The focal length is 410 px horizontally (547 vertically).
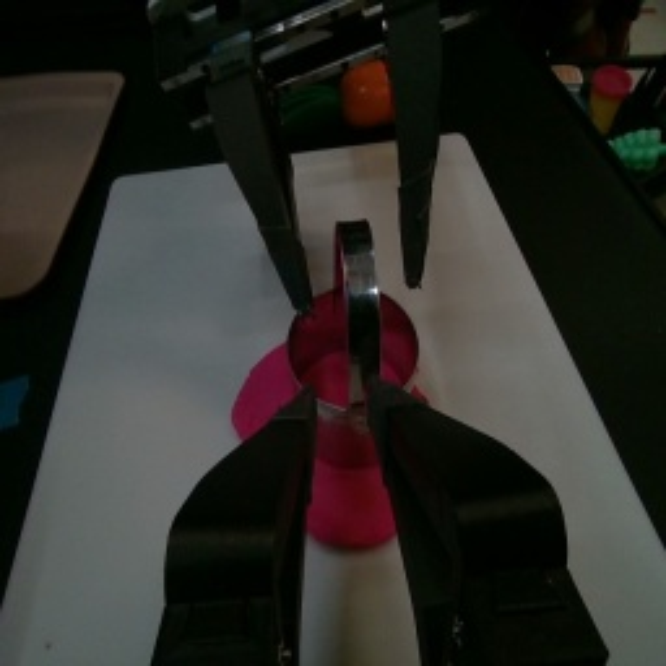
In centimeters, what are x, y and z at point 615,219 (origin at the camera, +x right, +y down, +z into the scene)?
(16.9, -5.1, 24.0)

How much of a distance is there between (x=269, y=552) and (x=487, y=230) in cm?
20.9

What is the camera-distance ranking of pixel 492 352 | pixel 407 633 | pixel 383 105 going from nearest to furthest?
pixel 407 633, pixel 492 352, pixel 383 105

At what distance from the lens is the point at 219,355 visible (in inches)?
7.79

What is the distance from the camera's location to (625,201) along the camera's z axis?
0.248 m

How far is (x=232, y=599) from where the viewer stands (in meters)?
0.070

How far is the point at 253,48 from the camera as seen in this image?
0.499ft

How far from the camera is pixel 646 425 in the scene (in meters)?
0.174

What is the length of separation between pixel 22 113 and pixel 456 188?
33.6 cm

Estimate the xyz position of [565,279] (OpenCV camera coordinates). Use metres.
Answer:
(0.126, -0.022, 0.217)

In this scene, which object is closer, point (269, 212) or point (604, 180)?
point (269, 212)

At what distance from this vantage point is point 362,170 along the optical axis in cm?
26.9

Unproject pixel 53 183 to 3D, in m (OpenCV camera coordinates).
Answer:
(-0.189, -0.076, 0.271)

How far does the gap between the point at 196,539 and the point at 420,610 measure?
60 mm

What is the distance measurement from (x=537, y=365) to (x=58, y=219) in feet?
0.926

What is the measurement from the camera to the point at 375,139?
0.287 meters

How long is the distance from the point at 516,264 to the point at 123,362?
209 millimetres

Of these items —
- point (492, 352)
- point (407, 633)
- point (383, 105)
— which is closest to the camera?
point (407, 633)

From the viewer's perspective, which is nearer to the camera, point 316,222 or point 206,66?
point 206,66

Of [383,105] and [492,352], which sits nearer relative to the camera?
[492,352]

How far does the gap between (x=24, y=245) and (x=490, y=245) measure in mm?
274

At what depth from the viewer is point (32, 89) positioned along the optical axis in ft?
1.099

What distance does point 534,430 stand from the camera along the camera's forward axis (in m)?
0.174
